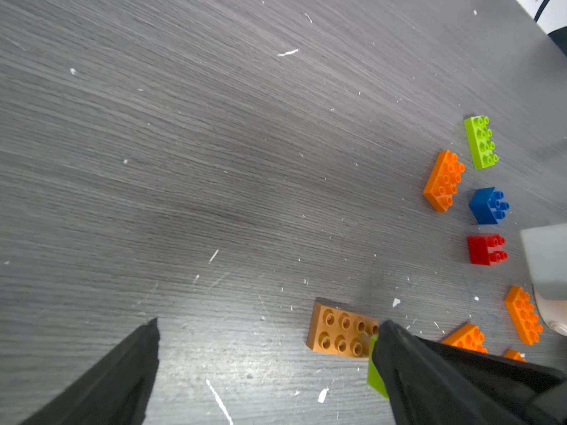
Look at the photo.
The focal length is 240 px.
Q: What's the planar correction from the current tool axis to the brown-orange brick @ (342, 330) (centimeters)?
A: Move 6.4 cm right and 8.4 cm down.
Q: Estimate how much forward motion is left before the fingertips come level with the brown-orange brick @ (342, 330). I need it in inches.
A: Still 2.6 in.
